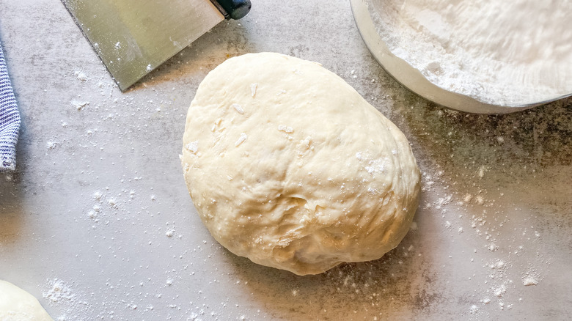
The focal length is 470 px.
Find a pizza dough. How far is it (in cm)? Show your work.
Position in the image: (295, 165)
Endpoints: (194, 99), (403, 235)
Size in pixels = sqrt((403 - 194)**2 + (235 - 99)**2) = 249 px
True size ~ 20.5 cm
Distance = focal length * true size / size in pixels = 470 * 20.5 / 249 = 38.7 cm
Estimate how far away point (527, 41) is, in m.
0.37
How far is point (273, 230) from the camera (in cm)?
38.4
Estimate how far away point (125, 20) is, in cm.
44.5
